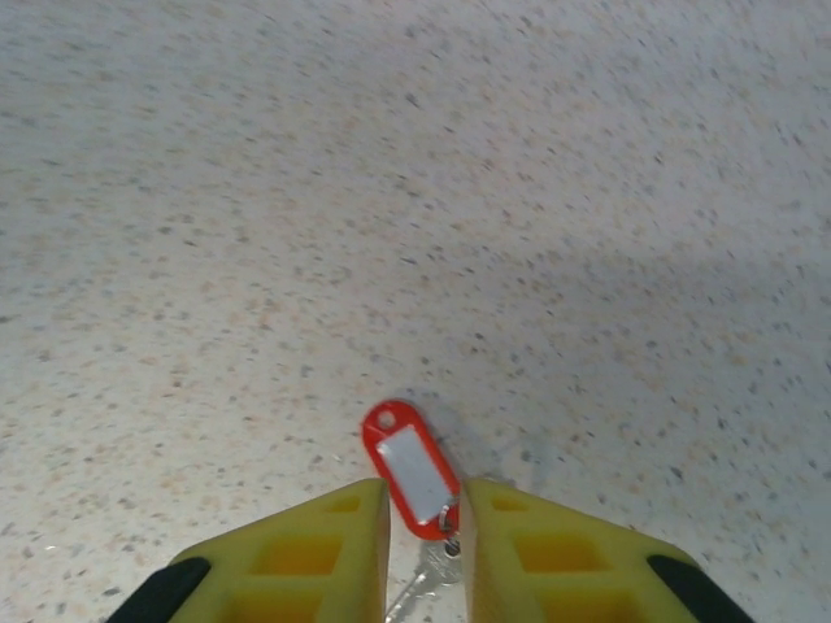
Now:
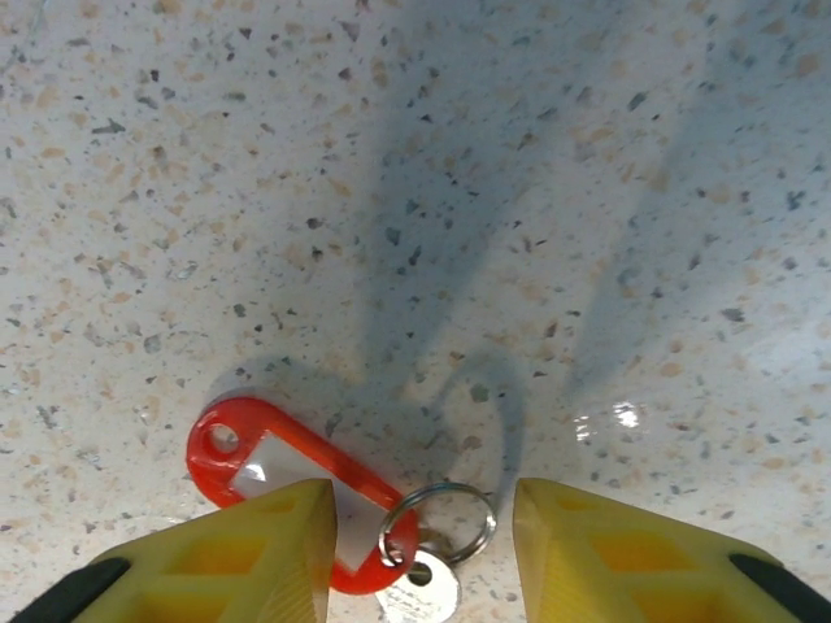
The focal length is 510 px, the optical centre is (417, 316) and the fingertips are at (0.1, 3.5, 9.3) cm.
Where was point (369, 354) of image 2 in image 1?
[477, 410]
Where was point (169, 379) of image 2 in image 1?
[373, 379]
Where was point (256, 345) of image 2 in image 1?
[424, 381]
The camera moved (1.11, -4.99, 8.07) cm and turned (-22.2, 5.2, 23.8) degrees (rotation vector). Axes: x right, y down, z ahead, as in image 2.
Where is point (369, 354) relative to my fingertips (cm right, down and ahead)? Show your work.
In image 1: (477, 410)
Lens distortion: small
Without the rotation = (477, 410) rotated by (22.2, -5.2, -23.8) degrees = (423, 192)
Parallax in y = 192 - 354 = -162 px
Pixels from centre = 192 - 316 = -124 px
Depth = (focal length * move down - pixels from centre * move ahead) / parallax = (510 * (-4.99) - (-124) * 8.07) / (-162) = (-2544.9 - (-1000.68)) / (-162) = -1544.22 / (-162) = 9.5 cm
Right of the camera = (x - centre x) * depth / focal length = (369 - 417) * 9.5 / 510 = -0.9 cm
Down from the camera = (y - centre y) * depth / focal length = (354 - 316) * 9.5 / 510 = 0.7 cm
From the fingertips = (right, down, depth) - fingertips = (-0.9, 0.7, 9.5) - (0.1, 3.5, 9.3) = (-1.0, -2.8, 0.2) cm
Between the fingers? no
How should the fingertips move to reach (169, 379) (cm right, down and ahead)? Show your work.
In image 1: (373, 379)
Lens distortion: small
Without the rotation = (373, 379) rotated by (22.2, -5.2, -23.8) degrees = (314, 206)
Parallax in y = 206 - 379 = -173 px
Pixels from centre = 206 - 316 = -110 px
Depth = (focal length * move down - pixels from centre * move ahead) / parallax = (510 * (-4.99) - (-110) * 8.07) / (-173) = (-2544.9 - (-887.7)) / (-173) = -1657.2 / (-173) = 9.6 cm
Right of the camera = (x - centre x) * depth / focal length = (169 - 417) * 9.6 / 510 = -4.7 cm
Down from the camera = (y - centre y) * depth / focal length = (379 - 316) * 9.6 / 510 = 1.2 cm
From the fingertips = (right, down, depth) - fingertips = (-4.7, 1.2, 9.6) - (0.1, 3.5, 9.3) = (-4.8, -2.3, 0.3) cm
Between the fingers? no
